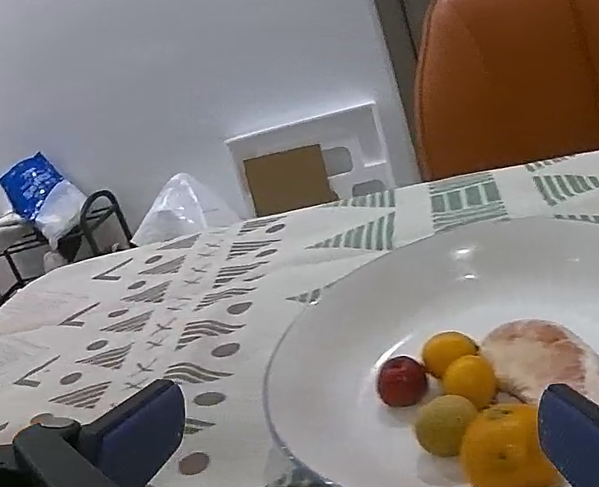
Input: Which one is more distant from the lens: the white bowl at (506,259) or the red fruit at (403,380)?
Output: The white bowl
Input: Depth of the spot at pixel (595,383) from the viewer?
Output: 231mm
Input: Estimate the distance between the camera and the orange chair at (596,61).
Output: 685mm
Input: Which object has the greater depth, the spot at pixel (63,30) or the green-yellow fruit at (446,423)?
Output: The spot at pixel (63,30)
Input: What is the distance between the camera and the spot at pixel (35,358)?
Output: 473mm
